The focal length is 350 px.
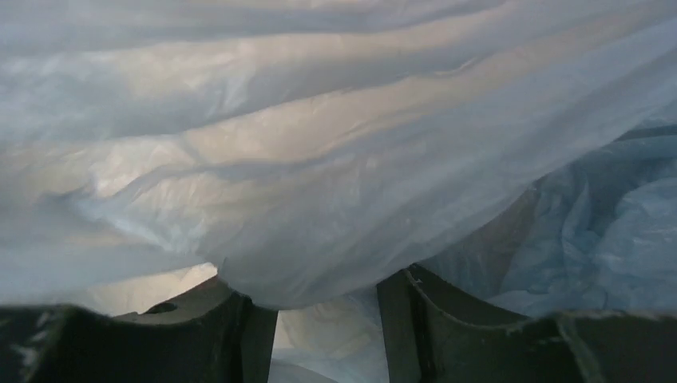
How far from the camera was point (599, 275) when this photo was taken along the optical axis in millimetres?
122

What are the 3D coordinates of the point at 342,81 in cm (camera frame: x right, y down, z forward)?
(0.1, -5.0, 15.4)

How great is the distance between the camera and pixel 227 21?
6.72 inches

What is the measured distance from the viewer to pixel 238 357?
0.263ft

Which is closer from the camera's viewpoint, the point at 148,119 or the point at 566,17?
the point at 566,17

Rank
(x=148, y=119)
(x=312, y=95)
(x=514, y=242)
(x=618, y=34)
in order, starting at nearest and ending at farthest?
(x=618, y=34), (x=514, y=242), (x=312, y=95), (x=148, y=119)

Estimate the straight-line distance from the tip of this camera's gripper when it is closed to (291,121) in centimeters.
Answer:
5.9

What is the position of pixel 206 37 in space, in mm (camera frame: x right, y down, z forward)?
(-68, -80, 176)

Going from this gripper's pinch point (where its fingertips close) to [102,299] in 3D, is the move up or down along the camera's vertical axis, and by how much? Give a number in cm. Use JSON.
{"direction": "down", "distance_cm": 3.4}

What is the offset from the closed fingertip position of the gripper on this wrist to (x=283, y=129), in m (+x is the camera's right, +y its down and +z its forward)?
(-0.022, -0.051, 0.016)

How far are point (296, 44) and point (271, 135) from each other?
4.3cm

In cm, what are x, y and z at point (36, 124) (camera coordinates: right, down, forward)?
(-18.9, -4.4, 21.3)

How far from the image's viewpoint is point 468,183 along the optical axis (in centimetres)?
13.1

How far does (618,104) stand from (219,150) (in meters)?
0.167

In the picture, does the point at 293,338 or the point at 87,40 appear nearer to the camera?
the point at 293,338

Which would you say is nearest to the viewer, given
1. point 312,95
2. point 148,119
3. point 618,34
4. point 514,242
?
point 618,34

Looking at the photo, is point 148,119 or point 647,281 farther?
point 148,119

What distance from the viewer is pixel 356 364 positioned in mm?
140

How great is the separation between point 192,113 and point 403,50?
0.115 meters

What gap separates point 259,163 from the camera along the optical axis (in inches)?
6.56

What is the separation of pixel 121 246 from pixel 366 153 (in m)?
0.136

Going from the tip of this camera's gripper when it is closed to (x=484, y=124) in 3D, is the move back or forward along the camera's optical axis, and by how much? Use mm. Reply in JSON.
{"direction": "back", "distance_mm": 20}

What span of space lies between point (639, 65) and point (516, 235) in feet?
0.228

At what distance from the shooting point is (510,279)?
0.135 meters

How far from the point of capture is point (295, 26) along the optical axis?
0.156m

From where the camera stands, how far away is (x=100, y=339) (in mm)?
38
